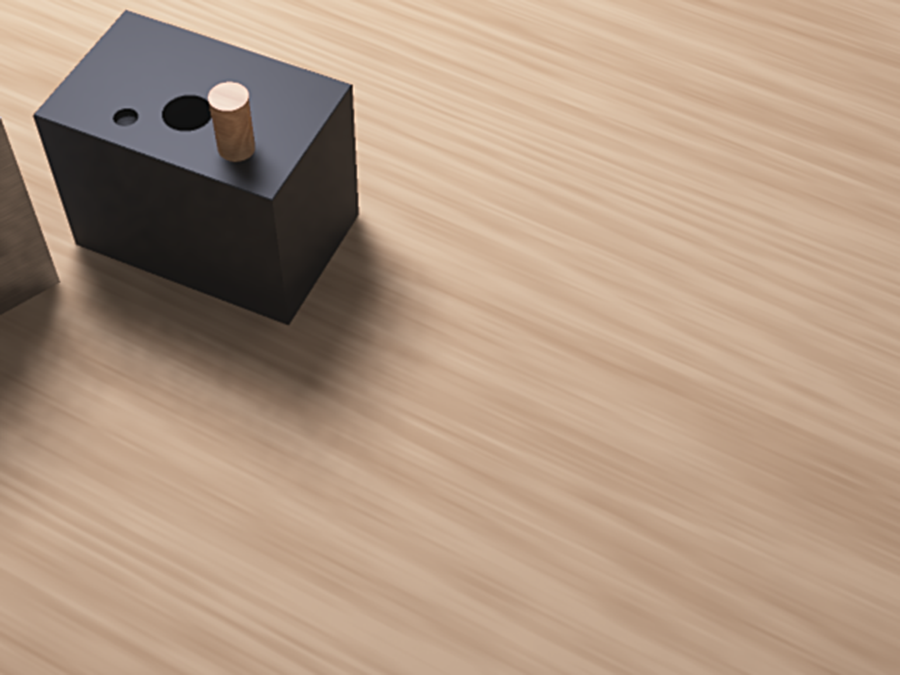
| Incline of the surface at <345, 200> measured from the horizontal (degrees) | 90 |
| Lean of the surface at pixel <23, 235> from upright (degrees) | 0 |
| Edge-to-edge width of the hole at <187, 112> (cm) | 2.0 |
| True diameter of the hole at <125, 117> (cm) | 1.0 |
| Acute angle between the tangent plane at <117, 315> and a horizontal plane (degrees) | 0 |
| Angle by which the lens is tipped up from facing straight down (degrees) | 35 |
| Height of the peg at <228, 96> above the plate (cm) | 2.6 |
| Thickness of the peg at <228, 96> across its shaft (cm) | 1.4 |
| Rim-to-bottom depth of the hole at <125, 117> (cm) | 0.4 |
